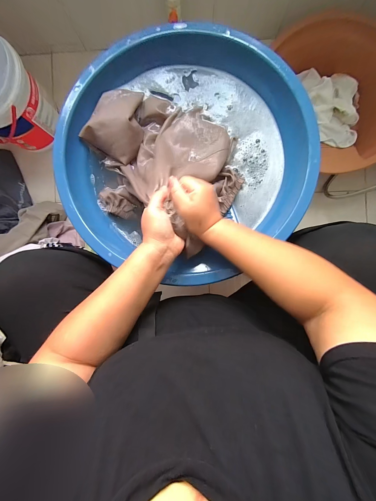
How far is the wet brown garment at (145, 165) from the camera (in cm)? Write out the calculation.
Edges: (83, 125), (230, 208)
Physical span ~ 31.7 cm
Span in pixels = sqrt((230 - 83)**2 + (208 - 125)**2) = 169 px
Focal length ~ 200 px
Depth = focal length * physical span / span in pixels = 200 * 31.7 / 169 = 37.5 cm
